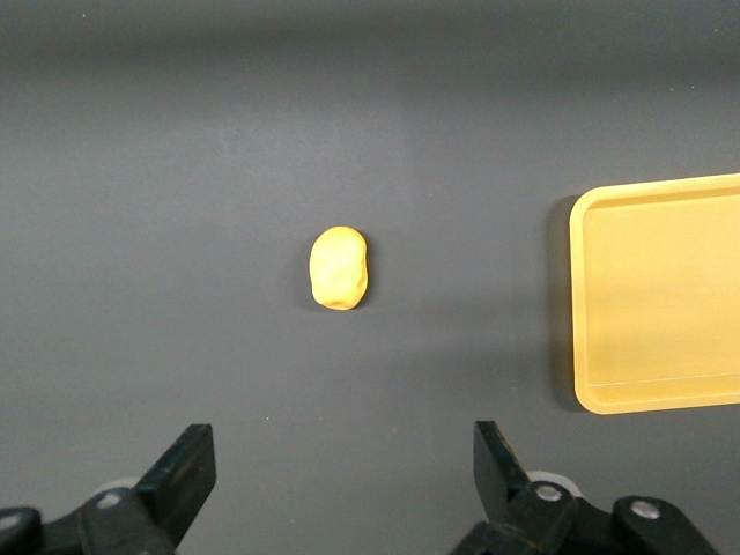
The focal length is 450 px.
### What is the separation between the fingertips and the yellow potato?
Roughly 330mm

